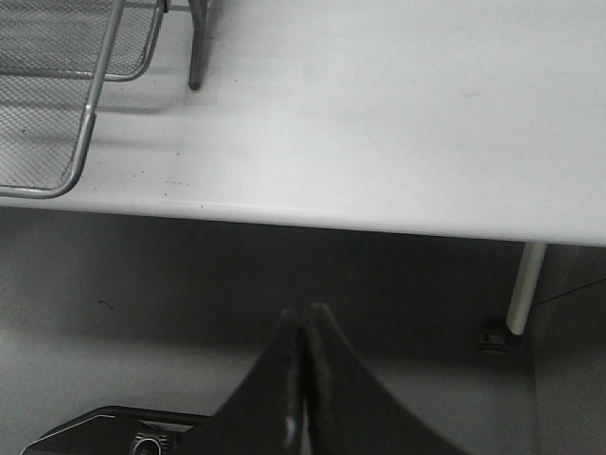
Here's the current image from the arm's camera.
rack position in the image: x=80, y=143
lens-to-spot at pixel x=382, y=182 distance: 38.2 cm
